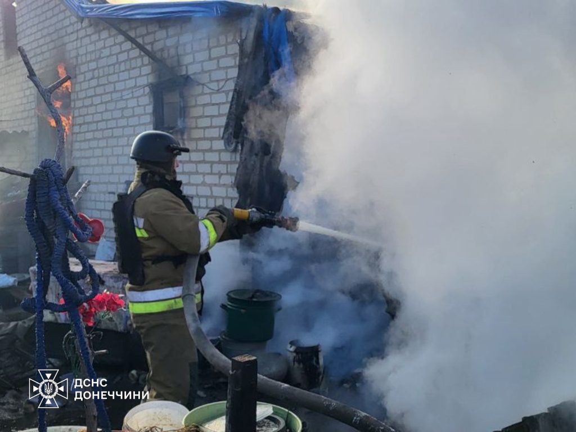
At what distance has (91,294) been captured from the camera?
1944mm

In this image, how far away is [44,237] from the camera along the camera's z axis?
1.84 m

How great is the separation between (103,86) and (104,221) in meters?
2.42

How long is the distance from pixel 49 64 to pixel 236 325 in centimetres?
793

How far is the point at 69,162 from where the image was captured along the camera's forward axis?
966 cm

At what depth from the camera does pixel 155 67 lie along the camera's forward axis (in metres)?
7.64

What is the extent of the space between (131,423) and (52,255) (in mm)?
1040

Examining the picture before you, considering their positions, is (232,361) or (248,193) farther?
(248,193)

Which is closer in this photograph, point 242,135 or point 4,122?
point 242,135

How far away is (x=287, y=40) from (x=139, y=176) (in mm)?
3170

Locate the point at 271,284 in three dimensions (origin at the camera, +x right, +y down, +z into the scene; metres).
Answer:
(-0.20, 0.85, 6.02)

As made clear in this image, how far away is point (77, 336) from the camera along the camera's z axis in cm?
192

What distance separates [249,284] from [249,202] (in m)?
1.03

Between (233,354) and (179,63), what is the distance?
4.42 m

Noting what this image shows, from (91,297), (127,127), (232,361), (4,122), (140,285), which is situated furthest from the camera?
(4,122)

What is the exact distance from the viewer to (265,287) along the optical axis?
19.9 feet

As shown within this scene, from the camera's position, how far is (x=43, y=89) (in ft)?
6.36

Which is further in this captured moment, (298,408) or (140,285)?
(298,408)

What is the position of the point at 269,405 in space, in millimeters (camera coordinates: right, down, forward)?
(-83, 857, 2197)

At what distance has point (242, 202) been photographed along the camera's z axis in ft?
20.6

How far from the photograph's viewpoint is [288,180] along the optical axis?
19.7 feet

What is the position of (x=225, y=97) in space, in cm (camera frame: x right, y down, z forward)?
(-85, -160, 656)

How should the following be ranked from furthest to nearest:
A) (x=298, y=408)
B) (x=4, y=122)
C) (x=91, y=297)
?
(x=4, y=122)
(x=298, y=408)
(x=91, y=297)
